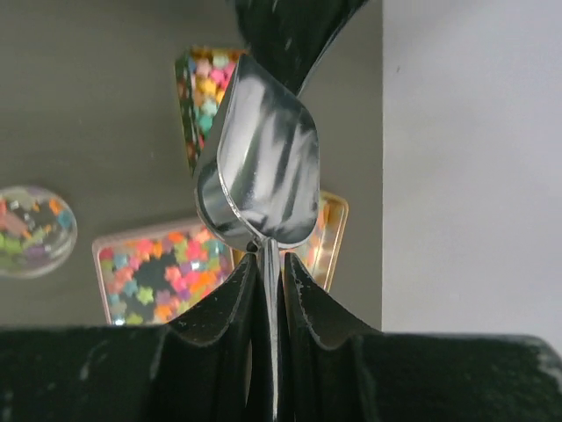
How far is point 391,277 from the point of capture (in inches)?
29.65

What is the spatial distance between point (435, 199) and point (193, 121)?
45.9 cm

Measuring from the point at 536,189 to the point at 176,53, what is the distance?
56.1cm

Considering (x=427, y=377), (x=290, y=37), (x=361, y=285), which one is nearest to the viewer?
(x=427, y=377)

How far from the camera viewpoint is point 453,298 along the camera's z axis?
2.096ft

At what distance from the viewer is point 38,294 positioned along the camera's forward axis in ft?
1.333

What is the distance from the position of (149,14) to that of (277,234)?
0.439 m

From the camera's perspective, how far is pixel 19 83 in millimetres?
377

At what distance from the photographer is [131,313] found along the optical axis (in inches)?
18.14

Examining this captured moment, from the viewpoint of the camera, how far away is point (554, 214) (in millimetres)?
497

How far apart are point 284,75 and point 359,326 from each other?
18.0cm

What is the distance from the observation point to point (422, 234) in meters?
0.677

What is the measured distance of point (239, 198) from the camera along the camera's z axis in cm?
13.7

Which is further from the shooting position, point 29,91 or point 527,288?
point 527,288

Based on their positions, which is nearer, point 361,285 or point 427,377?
point 427,377

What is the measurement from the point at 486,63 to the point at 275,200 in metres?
0.573

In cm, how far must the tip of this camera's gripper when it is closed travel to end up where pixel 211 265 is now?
38.5

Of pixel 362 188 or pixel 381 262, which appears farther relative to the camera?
pixel 381 262

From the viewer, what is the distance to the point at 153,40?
0.451 m

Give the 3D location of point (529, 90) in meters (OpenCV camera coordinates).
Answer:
(0.369, -0.182, 0.504)

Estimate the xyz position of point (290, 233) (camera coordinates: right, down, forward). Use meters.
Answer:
(0.004, 0.008, 0.149)

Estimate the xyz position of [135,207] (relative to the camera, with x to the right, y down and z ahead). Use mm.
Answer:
(-195, -8, 461)

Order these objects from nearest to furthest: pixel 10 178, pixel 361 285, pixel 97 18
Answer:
pixel 10 178 → pixel 97 18 → pixel 361 285

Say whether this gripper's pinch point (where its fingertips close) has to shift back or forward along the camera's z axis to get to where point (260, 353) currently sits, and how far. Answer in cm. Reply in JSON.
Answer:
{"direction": "back", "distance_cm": 5.3}

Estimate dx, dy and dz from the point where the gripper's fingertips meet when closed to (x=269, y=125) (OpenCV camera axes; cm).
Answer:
(-0.2, -5.9, 0.4)

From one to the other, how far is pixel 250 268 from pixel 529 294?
1.923 ft

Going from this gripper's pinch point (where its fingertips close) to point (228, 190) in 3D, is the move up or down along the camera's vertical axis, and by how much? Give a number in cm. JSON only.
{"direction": "up", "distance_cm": 2.9}
